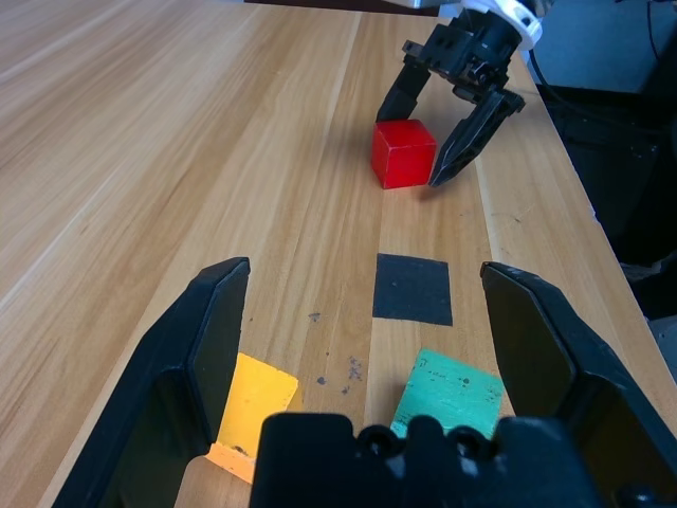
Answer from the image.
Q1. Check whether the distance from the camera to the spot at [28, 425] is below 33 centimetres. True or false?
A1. True.

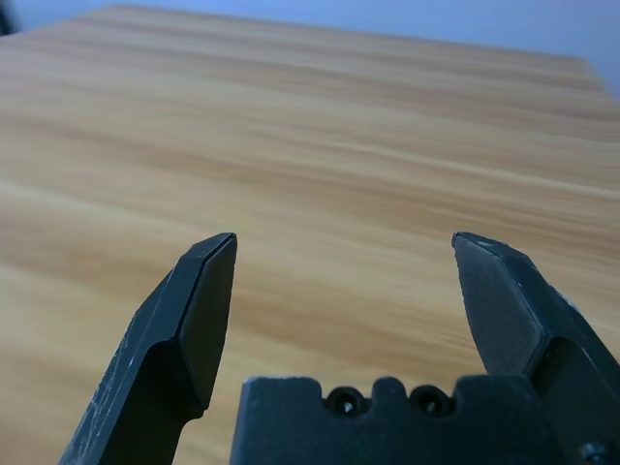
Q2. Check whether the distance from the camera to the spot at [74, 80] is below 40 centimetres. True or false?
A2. False.

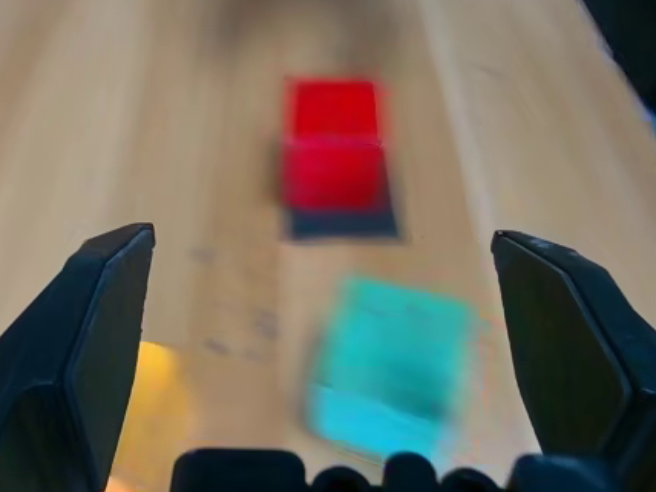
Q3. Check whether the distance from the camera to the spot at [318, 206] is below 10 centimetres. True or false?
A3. False.

